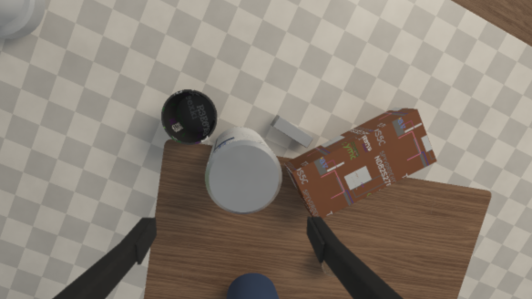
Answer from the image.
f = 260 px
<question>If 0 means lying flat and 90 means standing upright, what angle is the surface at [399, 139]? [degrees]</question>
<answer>About 0 deg</answer>
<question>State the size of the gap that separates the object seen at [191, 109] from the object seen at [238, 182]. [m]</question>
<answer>About 0.011 m</answer>
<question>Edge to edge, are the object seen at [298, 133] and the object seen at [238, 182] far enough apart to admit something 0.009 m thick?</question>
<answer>Yes</answer>
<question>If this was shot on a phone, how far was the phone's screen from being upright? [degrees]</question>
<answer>About 76 deg</answer>
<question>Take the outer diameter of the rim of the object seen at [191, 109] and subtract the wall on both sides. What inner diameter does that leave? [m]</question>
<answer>About 0.056 m</answer>
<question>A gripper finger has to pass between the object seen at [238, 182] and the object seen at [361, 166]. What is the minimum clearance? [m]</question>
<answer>About 0.026 m</answer>
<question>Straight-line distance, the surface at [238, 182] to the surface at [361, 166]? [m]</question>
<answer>About 0.166 m</answer>
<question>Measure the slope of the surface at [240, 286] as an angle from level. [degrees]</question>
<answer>About 86 deg</answer>
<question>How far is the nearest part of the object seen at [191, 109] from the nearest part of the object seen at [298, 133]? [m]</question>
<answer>About 0.071 m</answer>
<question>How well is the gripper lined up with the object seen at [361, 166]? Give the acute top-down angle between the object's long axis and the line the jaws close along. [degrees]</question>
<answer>About 27 deg</answer>
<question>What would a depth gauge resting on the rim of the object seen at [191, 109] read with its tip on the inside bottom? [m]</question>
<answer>About 0.052 m</answer>
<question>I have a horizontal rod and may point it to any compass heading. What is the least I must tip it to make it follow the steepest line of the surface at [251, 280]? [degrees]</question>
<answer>About 85 deg</answer>
